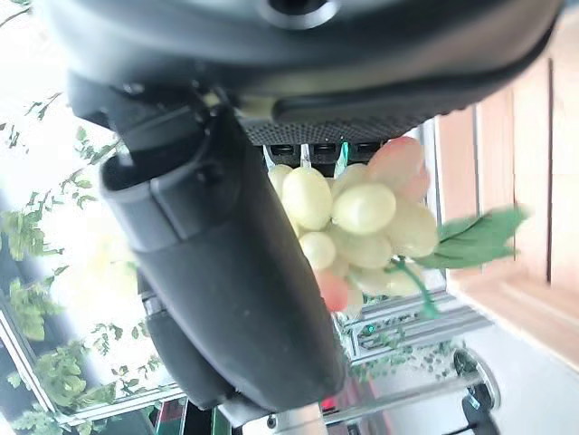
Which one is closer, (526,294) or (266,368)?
(266,368)

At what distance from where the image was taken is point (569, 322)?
318 millimetres

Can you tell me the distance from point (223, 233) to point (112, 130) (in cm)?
3.0

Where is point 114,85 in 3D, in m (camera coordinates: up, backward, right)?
(0.026, -0.050, -0.032)

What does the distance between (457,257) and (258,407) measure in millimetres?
159

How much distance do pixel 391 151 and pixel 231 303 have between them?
0.278ft

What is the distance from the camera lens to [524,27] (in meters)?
0.044

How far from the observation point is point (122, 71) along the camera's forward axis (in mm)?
47

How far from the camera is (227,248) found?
0.062 metres

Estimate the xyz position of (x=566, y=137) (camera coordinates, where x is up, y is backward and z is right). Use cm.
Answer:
(11.6, -35.3, 36.9)

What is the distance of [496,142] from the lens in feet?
1.474

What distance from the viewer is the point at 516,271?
1.482 feet

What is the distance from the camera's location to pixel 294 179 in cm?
10.8

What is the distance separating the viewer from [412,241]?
11.5 cm

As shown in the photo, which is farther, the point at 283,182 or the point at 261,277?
the point at 283,182

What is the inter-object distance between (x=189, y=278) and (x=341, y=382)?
7.0 centimetres

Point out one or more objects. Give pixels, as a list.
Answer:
- grapes [363, 213]

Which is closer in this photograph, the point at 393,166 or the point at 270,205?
the point at 270,205
